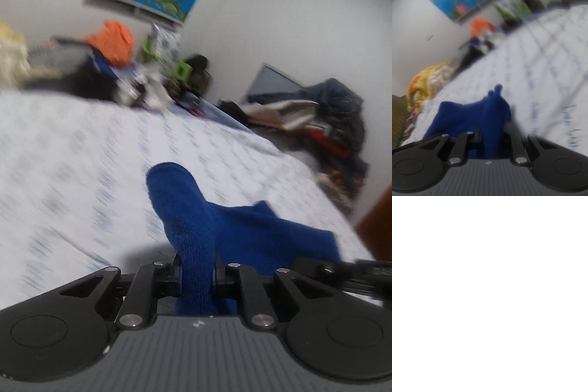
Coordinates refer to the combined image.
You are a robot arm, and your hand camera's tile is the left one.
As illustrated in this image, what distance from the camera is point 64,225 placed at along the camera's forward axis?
20.9 centimetres

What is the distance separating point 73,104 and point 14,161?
0.857 feet

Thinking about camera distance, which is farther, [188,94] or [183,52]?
[183,52]

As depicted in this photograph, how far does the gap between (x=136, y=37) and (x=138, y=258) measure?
2.395 metres

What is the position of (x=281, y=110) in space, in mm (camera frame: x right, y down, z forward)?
(622, -632, 1485)

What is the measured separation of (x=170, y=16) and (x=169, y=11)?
0.055m

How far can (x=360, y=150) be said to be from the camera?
4.942 ft

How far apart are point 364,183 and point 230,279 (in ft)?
6.984

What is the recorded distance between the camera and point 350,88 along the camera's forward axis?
1.545 m

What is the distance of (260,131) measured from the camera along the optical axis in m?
1.690

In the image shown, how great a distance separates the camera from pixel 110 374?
0.036m

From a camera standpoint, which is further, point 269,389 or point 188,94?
point 188,94

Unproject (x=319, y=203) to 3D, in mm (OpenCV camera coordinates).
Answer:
(361, 20, 590)

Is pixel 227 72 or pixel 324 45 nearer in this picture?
pixel 324 45

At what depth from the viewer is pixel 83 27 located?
138.0 centimetres

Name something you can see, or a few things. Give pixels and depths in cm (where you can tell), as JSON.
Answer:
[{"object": "blue cloth", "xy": [248, 228]}, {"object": "bed", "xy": [49, 168], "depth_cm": 26.0}]

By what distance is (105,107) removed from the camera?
1.615 feet

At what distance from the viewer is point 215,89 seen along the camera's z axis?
2.573 meters
